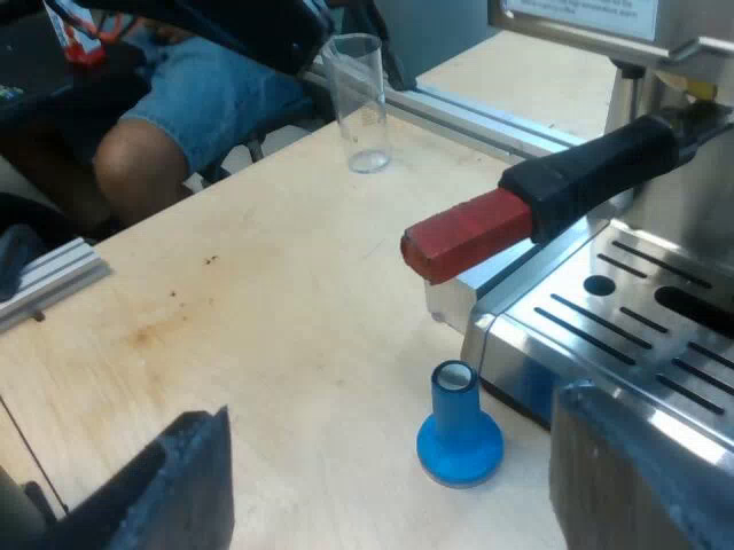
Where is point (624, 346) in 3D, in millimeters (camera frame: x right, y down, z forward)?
(137, 33, 390)

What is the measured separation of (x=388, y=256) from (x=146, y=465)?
1.570 feet

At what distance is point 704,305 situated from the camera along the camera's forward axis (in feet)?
1.334

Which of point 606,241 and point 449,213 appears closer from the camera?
point 449,213

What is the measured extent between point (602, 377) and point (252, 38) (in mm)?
254

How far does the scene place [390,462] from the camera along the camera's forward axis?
41.9cm

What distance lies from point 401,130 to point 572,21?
44.0cm

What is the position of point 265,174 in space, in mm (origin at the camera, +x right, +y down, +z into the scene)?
(-109, -110, 683)

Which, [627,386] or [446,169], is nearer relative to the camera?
[627,386]

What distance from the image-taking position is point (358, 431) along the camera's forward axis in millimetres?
439

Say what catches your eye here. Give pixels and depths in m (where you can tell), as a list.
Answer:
- metal rail (493, 128): 0.637 m
- clear measuring glass (358, 103)
- counter (264, 309): 0.535 m
- tamper (458, 442): 0.392 m
- handle (598, 166): 0.276 m

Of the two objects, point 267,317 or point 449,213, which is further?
point 267,317

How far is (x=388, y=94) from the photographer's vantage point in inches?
28.53

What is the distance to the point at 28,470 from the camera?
44.6 centimetres

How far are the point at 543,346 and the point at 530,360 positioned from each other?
1.1cm

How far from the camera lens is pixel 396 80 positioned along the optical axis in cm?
71.0

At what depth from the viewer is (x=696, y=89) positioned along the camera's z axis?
277 millimetres

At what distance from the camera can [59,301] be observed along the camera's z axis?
0.572m
